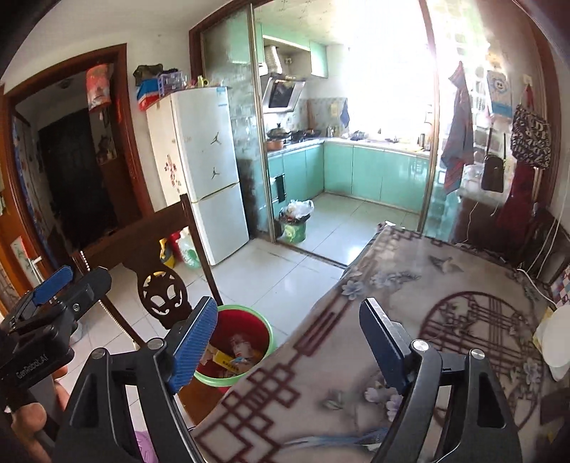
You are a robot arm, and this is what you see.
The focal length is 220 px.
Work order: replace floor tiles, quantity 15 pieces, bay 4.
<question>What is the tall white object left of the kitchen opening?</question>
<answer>It is a fridge.</answer>
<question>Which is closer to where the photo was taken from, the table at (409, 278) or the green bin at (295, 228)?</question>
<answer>The table</answer>
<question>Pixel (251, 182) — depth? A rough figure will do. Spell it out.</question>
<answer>One hundred ninety-three centimetres</answer>
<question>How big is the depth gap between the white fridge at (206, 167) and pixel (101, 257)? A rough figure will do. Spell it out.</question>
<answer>One hundred three centimetres</answer>
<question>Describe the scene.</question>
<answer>A dining area with a patterned table and a wooden chair opens through a glass partition into a bright kitchen with green cabinets. A white fridge stands beside the opening, with items piled on top of it. Black and blue gripper parts are visible in the foreground.</answer>
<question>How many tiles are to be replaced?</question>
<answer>The work order lists 15 pieces.</answer>
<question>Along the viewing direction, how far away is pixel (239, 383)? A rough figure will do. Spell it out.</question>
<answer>Thirty-four centimetres</answer>
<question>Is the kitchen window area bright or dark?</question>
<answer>Bright</answer>
